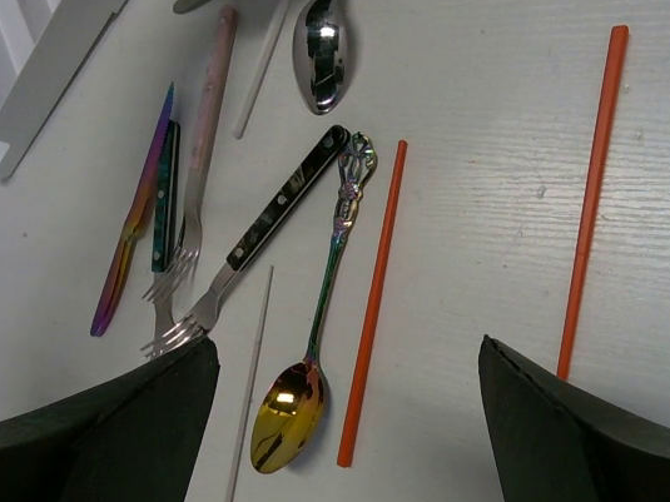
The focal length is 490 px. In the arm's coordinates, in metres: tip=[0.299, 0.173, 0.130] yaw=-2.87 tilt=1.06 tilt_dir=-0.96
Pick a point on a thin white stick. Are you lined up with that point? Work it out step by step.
Thin white stick: at (261, 327)
Where the gripper would land if lowered vertically: (475, 343)
Gap right in the image ≈ -0.144 m
Gap up in the image ≈ 0.008 m
Image right, in the arm's axes = (cos(yaw), sin(yaw)) = (cos(-2.87), sin(-2.87)) = (-0.963, -0.268)
Image up, in the arm's axes = (-sin(yaw), cos(yaw)) = (0.268, -0.963)
Move = gap right × image right + gap up × image up = -0.144 × (-0.963, -0.268) + 0.008 × (0.268, -0.963) = (0.141, 0.031) m
Goal = tip + move = (0.299, 0.173) + (0.141, 0.031) = (0.440, 0.204) m
Distance to move = √(0.141² + 0.031²) = 0.144 m
Lined up (within 0.02 m)? 0.144 ≥ 0.02, so no
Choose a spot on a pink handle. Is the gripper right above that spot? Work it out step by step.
Pink handle: at (224, 36)
Where the gripper would land if lowered vertically: (475, 343)
Gap right in the image ≈ -0.171 m
Gap up in the image ≈ 0.211 m
Image right, in the arm's axes = (cos(yaw), sin(yaw)) = (cos(-2.87), sin(-2.87)) = (-0.963, -0.268)
Image up, in the arm's axes = (-sin(yaw), cos(yaw)) = (0.268, -0.963)
Move = gap right × image right + gap up × image up = -0.171 × (-0.963, -0.268) + 0.211 × (0.268, -0.963) = (0.221, -0.157) m
Goal = tip + move = (0.299, 0.173) + (0.221, -0.157) = (0.520, 0.016) m
Distance to move = √(0.221² + (-0.157)²) = 0.271 m
Lined up (within 0.02 m)? 0.271 ≥ 0.02, so no
